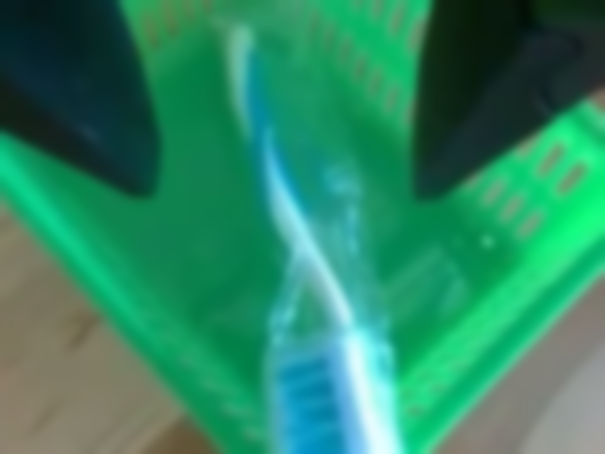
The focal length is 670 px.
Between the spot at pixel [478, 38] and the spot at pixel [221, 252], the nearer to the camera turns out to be the spot at pixel [478, 38].
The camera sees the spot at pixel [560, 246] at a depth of 16.7 cm.
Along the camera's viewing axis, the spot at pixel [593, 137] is 16.0 cm out.
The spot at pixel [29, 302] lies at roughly 19.6 cm from the camera.
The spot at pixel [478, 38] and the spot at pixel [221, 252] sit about 14.0 cm from each other.
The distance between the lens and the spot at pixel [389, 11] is 19.1 cm.
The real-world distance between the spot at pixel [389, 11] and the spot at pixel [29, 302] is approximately 13.2 cm.
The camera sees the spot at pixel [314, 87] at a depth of 22.1 cm.
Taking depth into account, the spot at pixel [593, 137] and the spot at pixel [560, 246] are 2.8 cm apart.
